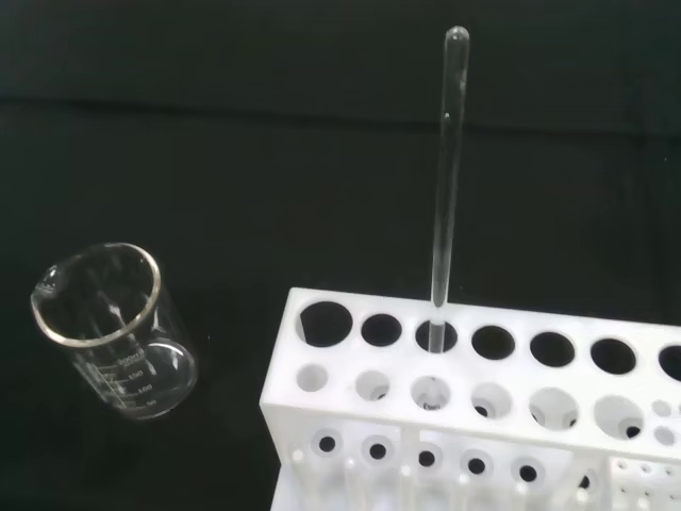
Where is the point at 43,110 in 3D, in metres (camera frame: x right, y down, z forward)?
(-0.280, -0.137, 0.613)

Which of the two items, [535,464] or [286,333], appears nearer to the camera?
[286,333]

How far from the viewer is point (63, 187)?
0.546m

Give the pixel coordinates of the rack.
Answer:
(479, 405)

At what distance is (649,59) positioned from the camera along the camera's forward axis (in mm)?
603

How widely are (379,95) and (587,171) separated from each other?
0.642ft

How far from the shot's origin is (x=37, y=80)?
64.2 cm

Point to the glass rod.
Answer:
(445, 193)

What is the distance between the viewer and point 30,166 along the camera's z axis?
1.853ft

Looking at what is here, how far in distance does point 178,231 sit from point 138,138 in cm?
12.2

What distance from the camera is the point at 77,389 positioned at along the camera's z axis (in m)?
0.428

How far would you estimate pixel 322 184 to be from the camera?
1.740 feet

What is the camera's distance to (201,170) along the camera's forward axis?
21.61 inches

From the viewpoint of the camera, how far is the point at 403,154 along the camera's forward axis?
0.545m

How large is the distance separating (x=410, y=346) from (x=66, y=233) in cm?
31.7

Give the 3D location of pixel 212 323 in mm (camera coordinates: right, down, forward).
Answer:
(-91, 47, 453)

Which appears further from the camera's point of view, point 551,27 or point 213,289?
point 551,27

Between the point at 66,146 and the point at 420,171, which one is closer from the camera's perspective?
the point at 420,171

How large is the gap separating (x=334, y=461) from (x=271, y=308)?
12.4 centimetres
